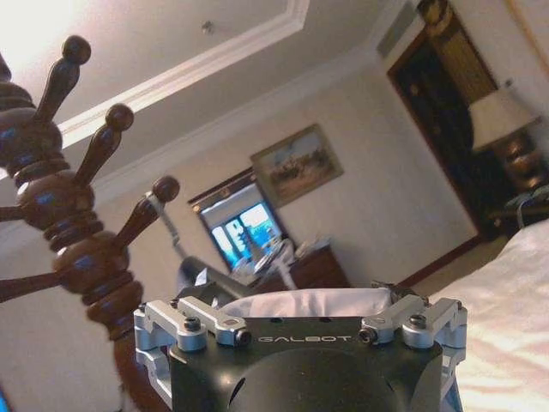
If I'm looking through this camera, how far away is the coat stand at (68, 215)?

414 millimeters

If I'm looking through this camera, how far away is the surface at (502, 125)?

2247 millimeters

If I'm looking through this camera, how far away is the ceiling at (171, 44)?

2219 millimeters

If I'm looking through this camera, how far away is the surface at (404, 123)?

3698 millimeters

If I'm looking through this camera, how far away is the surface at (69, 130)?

2414 millimeters

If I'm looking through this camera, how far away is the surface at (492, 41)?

2362 millimeters

